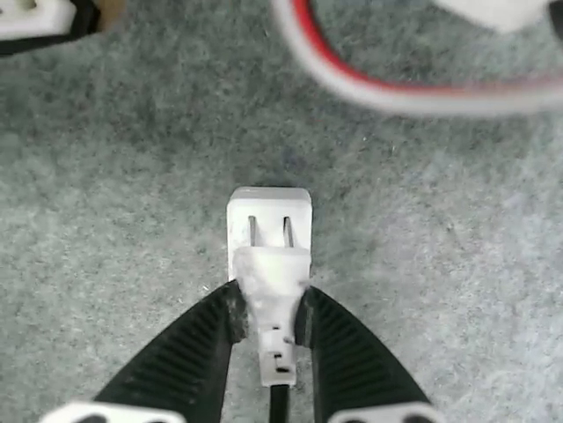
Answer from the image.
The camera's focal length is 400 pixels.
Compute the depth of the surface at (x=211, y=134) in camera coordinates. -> 15.1 centimetres.
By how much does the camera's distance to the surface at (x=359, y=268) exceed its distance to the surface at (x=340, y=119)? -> By about 2.7 centimetres.
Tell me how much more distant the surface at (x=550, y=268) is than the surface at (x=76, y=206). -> Roughly 5.1 centimetres farther from the camera.
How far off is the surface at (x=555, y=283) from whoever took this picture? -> Somewhere near 20.7 centimetres.
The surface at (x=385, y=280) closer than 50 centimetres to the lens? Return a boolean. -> true
